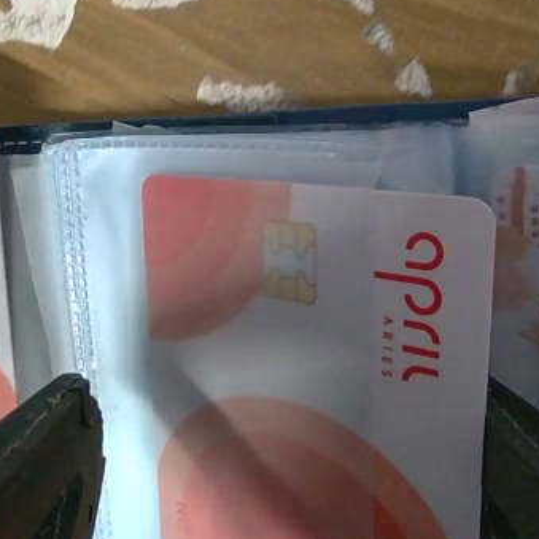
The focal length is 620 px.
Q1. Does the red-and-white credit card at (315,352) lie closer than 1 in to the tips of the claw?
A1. yes

